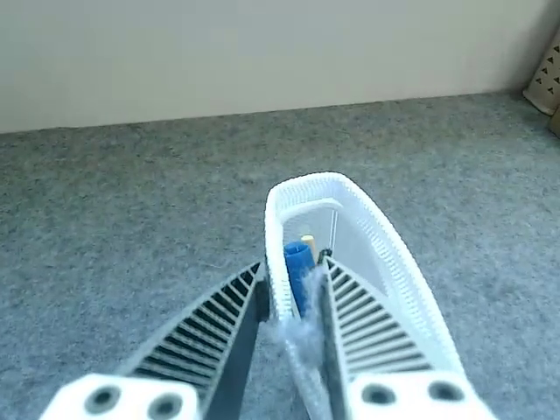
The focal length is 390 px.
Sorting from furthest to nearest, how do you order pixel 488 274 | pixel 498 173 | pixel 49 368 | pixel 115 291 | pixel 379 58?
pixel 379 58 → pixel 498 173 → pixel 488 274 → pixel 115 291 → pixel 49 368

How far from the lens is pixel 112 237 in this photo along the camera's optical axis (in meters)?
0.361

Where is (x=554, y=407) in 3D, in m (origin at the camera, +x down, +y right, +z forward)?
(0.145, 0.200, 0.286)

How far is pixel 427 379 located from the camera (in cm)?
7.5

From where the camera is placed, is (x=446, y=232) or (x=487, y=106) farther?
(x=487, y=106)

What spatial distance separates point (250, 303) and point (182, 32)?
0.413m

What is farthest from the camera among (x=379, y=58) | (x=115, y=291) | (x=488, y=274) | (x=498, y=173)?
(x=379, y=58)

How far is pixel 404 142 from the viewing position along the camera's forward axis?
483 millimetres

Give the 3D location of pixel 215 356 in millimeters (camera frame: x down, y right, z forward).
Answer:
(34, -15, 90)

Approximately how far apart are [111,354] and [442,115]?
1.557 feet

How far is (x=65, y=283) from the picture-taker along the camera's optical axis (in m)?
0.326

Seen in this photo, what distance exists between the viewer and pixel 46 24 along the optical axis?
0.399m

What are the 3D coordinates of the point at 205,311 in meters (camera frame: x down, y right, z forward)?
(0.027, -0.019, 0.103)

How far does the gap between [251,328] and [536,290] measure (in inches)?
13.46

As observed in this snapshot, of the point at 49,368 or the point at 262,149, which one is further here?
the point at 262,149

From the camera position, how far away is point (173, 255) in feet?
1.149

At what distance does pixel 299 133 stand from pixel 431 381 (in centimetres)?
42.8

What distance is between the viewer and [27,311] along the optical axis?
1.008ft

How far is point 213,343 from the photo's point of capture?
0.094 metres

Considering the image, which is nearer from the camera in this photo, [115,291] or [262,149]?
[115,291]

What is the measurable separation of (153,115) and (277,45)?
180mm

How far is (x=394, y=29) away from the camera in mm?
523

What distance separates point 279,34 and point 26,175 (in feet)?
1.058
